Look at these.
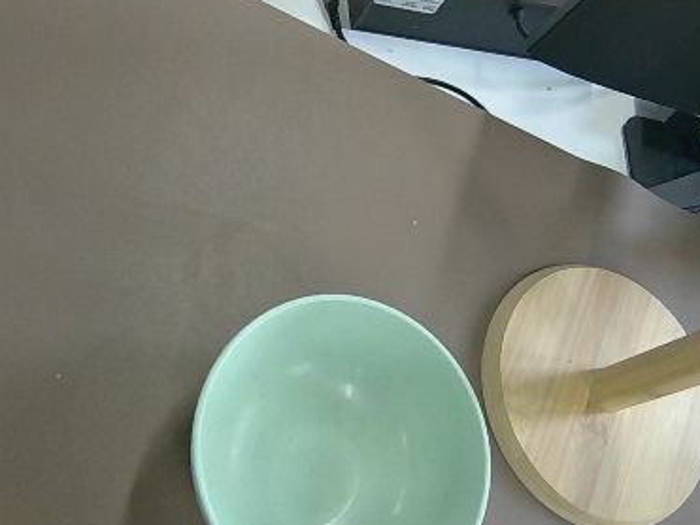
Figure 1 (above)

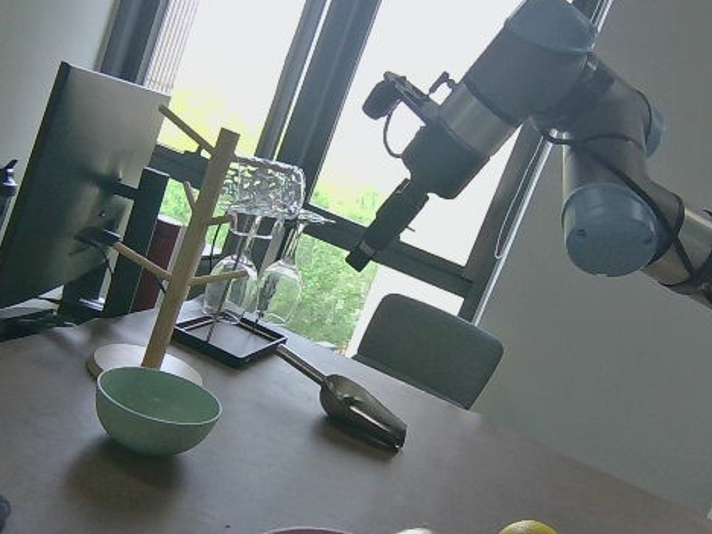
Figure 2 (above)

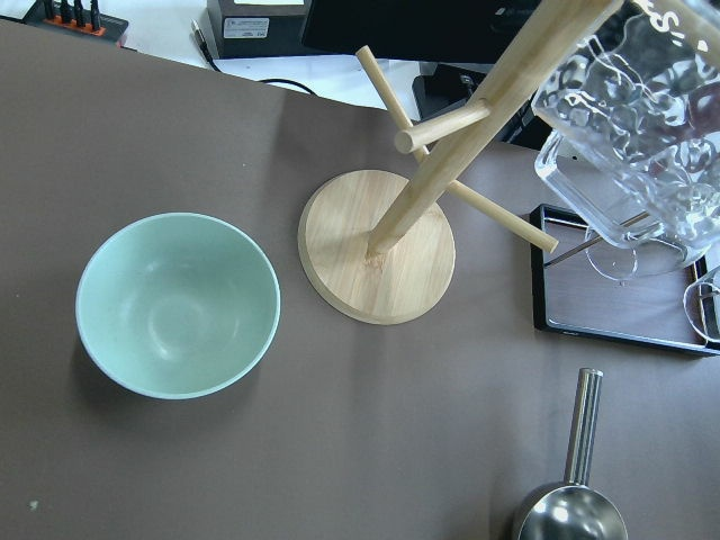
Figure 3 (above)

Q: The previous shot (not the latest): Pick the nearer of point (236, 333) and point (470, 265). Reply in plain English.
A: Going with point (236, 333).
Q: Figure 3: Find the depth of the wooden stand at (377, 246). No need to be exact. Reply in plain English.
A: Looks like 18 inches.
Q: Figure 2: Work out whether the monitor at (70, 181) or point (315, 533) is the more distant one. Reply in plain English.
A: The monitor at (70, 181) is the farther one.
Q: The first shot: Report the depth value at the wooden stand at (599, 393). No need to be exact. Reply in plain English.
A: 19 inches or so.
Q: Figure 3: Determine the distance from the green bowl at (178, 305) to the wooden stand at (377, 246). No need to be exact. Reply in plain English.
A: Roughly 7 inches.
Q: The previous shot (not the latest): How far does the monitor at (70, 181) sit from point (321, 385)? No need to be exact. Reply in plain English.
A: It's about 18 inches.
